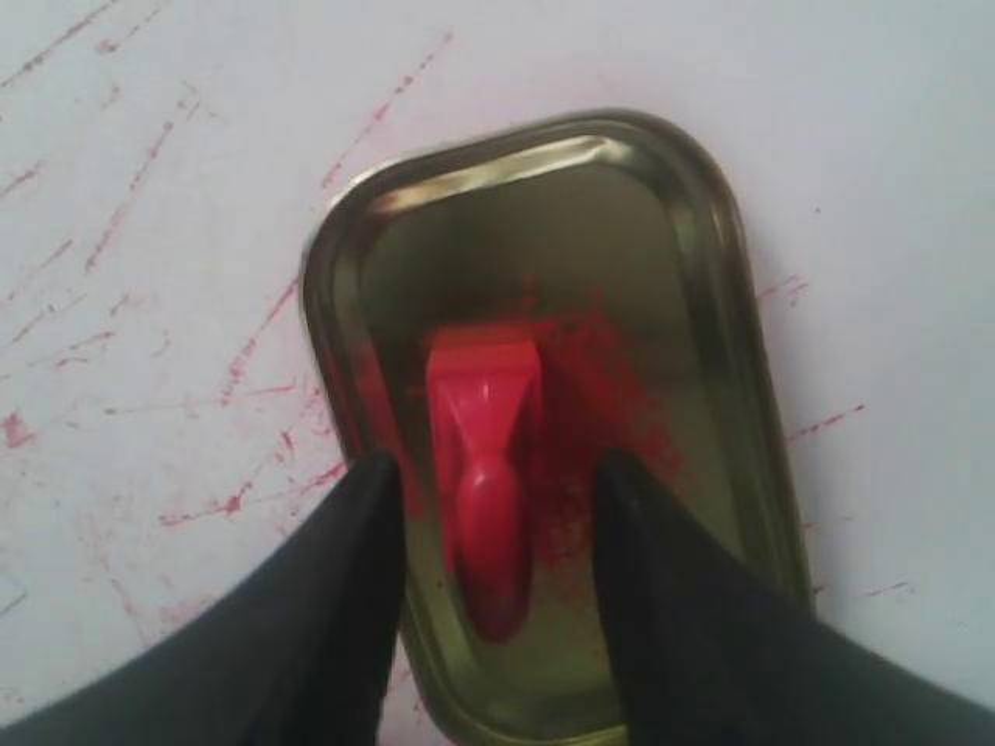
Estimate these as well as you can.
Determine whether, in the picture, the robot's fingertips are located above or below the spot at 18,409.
The robot's fingertips appear below the spot at 18,409 in the picture.
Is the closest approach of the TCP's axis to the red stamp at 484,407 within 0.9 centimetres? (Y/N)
N
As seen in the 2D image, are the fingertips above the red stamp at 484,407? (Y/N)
N.
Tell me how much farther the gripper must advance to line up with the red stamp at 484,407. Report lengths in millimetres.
The approach-axis offset between the TCP and the red stamp at 484,407 is 5 millimetres.
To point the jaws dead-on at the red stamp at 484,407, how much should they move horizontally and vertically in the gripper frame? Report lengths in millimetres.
To center the red stamp at 484,407 on the tool axis, the gripper moves 3 millimetres left and 23 millimetres up.
